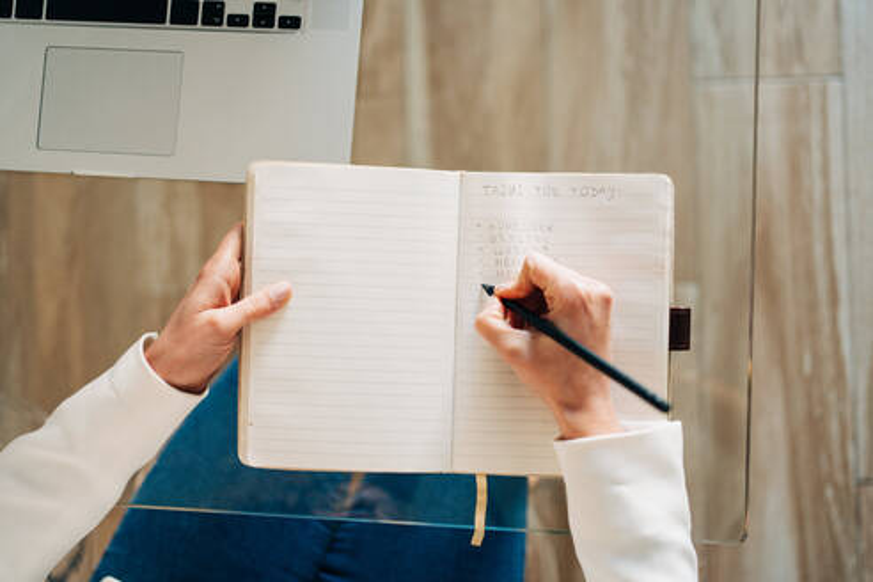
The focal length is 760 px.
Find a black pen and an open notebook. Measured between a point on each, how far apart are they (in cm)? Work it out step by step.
Black pen: pixel (582, 352), depth ~ 47.6 cm
Open notebook: pixel (424, 304), depth ~ 52.4 cm
Offset across the image ~ 10.4 cm
Depth offset = 52.4 - 47.6 = 4.8 cm
Distance = sqrt(offset across the image**2 + depth offset**2) = sqrt(10.4**2 + 4.8**2) = 11.5 cm
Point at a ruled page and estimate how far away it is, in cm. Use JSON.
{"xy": [352, 320], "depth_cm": 52.3}
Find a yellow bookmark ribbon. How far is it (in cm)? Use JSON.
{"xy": [479, 510], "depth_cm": 55.4}
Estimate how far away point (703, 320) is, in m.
0.607
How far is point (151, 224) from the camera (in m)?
0.677
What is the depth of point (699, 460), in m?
0.596
